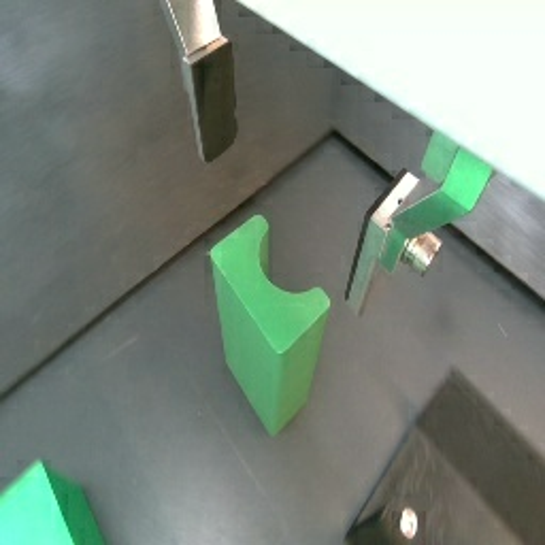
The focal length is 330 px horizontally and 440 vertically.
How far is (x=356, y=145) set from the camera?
36.2cm

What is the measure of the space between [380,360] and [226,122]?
0.605 feet

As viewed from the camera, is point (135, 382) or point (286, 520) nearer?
point (286, 520)

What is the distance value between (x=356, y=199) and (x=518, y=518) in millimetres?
227

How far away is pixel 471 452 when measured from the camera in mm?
213

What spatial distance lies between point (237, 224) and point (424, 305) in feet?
0.58

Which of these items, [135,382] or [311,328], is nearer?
[311,328]

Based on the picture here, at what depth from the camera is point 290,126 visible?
13.60 inches

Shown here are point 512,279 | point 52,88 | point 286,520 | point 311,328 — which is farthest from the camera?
point 512,279

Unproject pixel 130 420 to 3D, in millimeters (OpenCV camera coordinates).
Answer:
(-97, 79, 236)

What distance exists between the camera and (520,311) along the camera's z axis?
0.28 m

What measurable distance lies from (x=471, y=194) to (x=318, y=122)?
0.974 feet

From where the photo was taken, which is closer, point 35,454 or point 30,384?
point 35,454

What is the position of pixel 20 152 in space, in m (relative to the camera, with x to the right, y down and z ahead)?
(-0.173, -0.064, 0.231)

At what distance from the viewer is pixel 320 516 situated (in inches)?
8.32

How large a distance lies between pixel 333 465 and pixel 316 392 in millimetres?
39

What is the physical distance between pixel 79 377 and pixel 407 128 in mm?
342

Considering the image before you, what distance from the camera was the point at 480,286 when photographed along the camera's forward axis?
29.4 cm

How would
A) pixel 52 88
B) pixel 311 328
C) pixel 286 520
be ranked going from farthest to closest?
pixel 52 88, pixel 286 520, pixel 311 328

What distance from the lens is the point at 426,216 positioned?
0.328 ft

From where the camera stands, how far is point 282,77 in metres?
0.34

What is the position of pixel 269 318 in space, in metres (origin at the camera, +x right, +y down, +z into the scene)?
(0.001, 0.017, 0.161)

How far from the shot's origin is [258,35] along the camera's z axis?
31.9 cm
